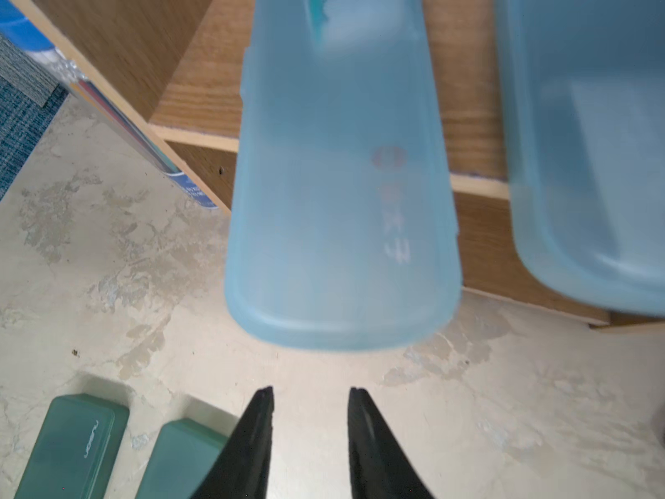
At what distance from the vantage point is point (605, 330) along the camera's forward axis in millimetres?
239

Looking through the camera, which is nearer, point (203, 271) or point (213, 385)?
point (213, 385)

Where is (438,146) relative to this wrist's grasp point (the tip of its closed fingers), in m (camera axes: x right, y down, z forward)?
(0.043, -0.083, 0.003)

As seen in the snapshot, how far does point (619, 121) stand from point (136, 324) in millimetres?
381

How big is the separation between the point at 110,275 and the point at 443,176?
37.8 centimetres

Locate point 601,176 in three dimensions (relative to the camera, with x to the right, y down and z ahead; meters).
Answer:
(0.078, -0.020, 0.089)

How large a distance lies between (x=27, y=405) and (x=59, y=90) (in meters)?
0.47

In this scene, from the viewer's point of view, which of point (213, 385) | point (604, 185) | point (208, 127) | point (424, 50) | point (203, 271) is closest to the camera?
point (604, 185)

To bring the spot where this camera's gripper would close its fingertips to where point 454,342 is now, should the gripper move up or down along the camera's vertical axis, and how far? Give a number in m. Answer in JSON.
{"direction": "down", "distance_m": 0.026}

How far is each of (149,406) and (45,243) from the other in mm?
264

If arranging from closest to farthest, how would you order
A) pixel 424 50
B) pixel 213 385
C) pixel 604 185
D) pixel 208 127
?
pixel 604 185
pixel 424 50
pixel 208 127
pixel 213 385

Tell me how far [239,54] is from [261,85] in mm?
53

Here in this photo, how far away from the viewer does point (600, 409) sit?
0.23m

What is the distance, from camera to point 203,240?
31.6 cm

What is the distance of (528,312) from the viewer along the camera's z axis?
259mm

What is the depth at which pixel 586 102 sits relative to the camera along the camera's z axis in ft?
0.32

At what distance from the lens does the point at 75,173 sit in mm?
372

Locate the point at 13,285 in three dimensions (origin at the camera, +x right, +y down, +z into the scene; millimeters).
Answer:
(-409, 42, 325)

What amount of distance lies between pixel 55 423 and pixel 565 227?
1.291 ft

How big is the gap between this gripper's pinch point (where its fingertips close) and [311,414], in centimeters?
17.6

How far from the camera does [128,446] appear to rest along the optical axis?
25.4cm

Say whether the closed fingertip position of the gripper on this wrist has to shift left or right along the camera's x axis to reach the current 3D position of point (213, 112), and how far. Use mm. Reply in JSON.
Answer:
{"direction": "left", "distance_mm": 54}

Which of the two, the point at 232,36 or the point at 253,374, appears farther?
the point at 253,374

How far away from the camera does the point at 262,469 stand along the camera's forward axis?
3.19 inches

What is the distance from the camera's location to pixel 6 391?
283 mm

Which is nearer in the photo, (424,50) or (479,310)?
(424,50)

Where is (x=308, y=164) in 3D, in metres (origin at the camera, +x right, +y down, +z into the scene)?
(-0.009, -0.028, 0.100)
